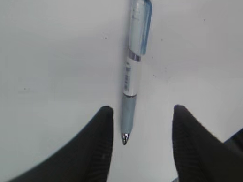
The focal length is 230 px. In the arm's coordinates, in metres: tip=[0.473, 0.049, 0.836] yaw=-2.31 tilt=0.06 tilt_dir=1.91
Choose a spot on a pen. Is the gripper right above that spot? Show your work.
Pen: at (134, 55)
Where the gripper would land: (144, 62)
Offset right in the image ≈ -0.008 m
Offset up in the image ≈ 0.009 m
Image right, in the arm's axes = (cos(yaw), sin(yaw)) = (cos(-2.31), sin(-2.31)) = (-0.674, -0.739)
Image up, in the arm's axes = (-sin(yaw), cos(yaw)) = (0.739, -0.674)
Move = offset right × image right + offset up × image up = -0.008 × (-0.674, -0.739) + 0.009 × (0.739, -0.674) = (0.012, 0.000) m
Goal = tip + move = (0.473, 0.049) + (0.012, 0.000) = (0.485, 0.049) m
Distance to move = √(0.012² + 0.000²) = 0.012 m
Lined up (within 0.02 m)? 0.012 < 0.02, so yes
